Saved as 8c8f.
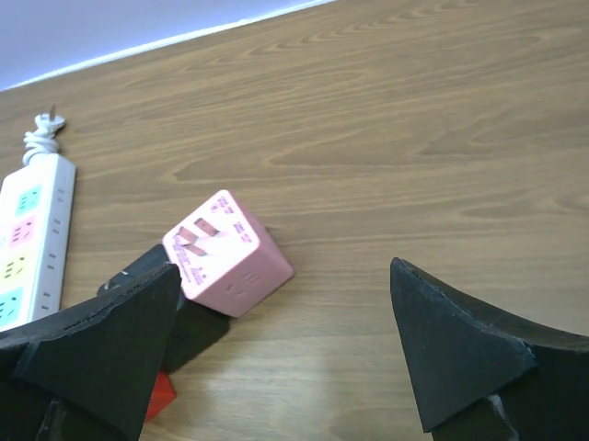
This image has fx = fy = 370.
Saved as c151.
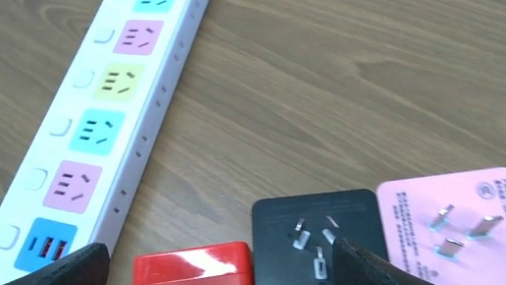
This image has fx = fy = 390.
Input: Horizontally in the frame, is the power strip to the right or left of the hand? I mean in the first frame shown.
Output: left
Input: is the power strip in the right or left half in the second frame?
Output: left
